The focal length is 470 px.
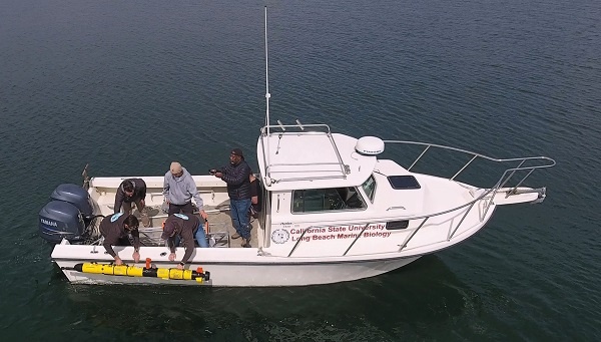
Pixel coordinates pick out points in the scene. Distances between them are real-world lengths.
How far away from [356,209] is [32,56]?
68.9 ft

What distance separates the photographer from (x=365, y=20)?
1113 inches

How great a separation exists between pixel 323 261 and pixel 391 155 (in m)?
7.23

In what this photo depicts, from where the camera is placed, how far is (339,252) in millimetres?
8328

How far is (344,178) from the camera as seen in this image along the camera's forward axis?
7906mm

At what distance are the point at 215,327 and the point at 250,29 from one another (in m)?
21.6

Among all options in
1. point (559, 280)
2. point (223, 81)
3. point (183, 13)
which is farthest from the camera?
point (183, 13)

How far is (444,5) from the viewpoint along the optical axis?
3062 cm

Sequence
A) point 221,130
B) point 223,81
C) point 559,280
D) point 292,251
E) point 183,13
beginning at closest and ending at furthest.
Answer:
point 292,251
point 559,280
point 221,130
point 223,81
point 183,13

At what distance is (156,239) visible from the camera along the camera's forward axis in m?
8.99

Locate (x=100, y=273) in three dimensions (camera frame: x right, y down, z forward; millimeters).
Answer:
(-3471, 1775, 8148)

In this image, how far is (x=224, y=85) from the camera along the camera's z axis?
64.4 ft

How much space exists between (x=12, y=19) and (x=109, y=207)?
2544 cm

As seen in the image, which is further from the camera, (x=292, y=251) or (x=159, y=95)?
(x=159, y=95)

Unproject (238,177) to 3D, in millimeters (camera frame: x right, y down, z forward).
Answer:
(-1073, 105, 8172)

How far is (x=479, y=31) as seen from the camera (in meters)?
25.6

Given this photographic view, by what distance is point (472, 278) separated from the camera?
973 centimetres

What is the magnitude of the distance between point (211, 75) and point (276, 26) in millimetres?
8100

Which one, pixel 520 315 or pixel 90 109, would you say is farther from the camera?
pixel 90 109

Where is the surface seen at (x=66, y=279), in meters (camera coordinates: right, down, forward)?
(-4.59, 2.12, 9.21)

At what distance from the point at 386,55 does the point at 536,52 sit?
708 centimetres

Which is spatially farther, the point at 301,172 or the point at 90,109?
the point at 90,109

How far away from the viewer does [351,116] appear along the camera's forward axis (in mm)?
17219
